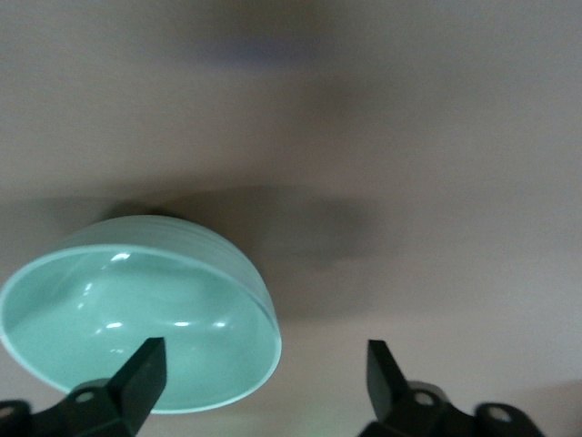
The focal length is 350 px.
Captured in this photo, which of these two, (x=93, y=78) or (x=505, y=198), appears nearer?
(x=93, y=78)

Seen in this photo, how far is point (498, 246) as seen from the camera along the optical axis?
229 millimetres

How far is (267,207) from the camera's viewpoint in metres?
0.20

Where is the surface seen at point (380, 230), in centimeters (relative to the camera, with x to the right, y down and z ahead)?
(5.4, 0.7, 21.8)

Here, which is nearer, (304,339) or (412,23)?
(412,23)

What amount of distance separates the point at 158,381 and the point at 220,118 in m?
0.12

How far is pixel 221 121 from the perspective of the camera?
175mm

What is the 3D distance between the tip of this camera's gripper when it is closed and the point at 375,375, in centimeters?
5.2

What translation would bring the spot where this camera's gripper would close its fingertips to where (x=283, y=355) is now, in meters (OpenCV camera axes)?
(0.003, 0.050, 0.122)

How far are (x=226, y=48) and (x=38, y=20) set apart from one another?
79 millimetres

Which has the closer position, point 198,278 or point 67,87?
point 67,87

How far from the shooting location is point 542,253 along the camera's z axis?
23.5 centimetres

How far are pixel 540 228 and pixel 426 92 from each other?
12.5 cm

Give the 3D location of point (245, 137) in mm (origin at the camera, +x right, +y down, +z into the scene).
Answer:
(-24, -42, 180)

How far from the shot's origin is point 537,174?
20.0 centimetres

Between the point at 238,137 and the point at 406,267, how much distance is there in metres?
0.14

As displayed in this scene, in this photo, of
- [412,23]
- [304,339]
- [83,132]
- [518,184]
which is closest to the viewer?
[412,23]

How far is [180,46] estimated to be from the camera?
155 mm

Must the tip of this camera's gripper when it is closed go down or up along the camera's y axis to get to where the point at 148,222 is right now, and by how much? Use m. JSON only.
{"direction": "up", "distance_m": 0.058}

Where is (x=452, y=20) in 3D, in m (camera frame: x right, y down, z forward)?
(0.070, -0.088, 0.154)

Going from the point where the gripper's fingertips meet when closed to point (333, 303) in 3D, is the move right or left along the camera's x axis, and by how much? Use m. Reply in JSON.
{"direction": "right", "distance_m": 0.040}

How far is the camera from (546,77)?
0.17 meters

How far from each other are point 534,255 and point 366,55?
0.18 m

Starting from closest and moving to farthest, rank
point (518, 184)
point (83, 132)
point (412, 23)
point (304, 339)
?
point (412, 23)
point (83, 132)
point (518, 184)
point (304, 339)

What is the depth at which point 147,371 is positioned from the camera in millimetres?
131

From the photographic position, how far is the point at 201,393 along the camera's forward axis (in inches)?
8.41

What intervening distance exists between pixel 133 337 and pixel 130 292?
0.03m
